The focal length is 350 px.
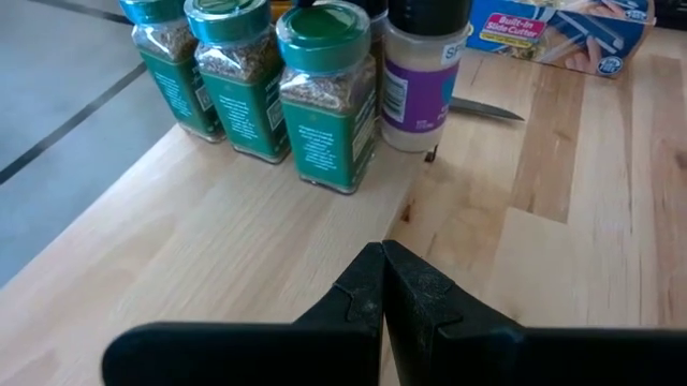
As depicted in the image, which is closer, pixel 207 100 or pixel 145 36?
pixel 145 36

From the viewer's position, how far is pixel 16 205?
1330 mm

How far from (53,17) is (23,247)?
183.2 cm

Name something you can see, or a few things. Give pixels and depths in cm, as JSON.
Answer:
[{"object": "purple label", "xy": [421, 80], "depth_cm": 20.2}, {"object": "blue wrap box", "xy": [558, 26], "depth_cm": 34.3}, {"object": "knife blade", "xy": [485, 108], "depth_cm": 33.5}]

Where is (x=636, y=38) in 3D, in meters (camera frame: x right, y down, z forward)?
(0.271, -0.148, 0.321)

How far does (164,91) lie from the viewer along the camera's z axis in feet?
0.79

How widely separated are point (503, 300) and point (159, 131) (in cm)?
164.3

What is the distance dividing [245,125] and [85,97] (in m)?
1.99

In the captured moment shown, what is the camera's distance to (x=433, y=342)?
60 mm

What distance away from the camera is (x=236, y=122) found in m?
0.23

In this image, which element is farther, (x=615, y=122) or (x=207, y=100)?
(x=615, y=122)

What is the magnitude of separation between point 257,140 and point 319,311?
188 millimetres

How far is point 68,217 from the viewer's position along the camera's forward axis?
128.1 cm

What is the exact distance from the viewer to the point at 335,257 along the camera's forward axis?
207 millimetres

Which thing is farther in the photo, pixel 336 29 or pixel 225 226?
pixel 225 226

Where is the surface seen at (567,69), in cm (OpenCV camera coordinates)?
(23.7, -13.6, 36.9)

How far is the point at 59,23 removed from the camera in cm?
218.0

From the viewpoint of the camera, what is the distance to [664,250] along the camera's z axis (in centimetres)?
24.5
